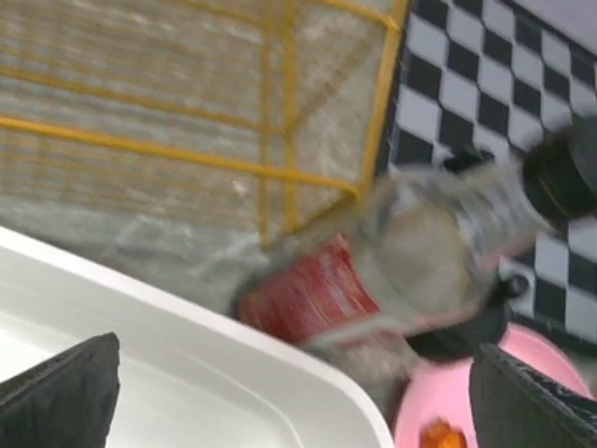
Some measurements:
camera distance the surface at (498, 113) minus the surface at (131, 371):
18.1cm
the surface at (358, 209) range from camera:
25.2cm
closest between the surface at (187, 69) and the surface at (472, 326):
the surface at (472, 326)
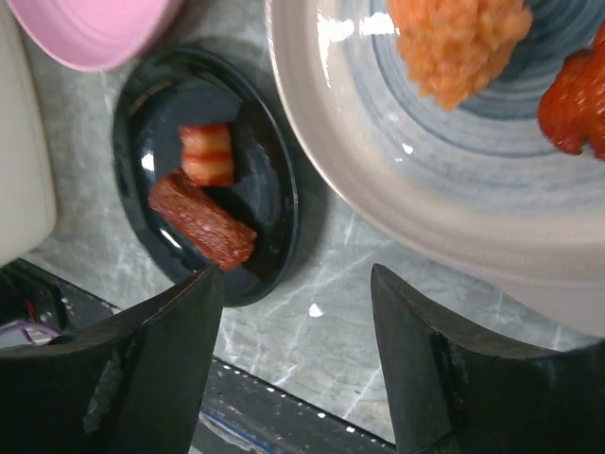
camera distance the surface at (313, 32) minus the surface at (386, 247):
-2.7cm
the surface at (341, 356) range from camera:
21.7cm
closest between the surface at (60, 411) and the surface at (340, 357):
the surface at (60, 411)
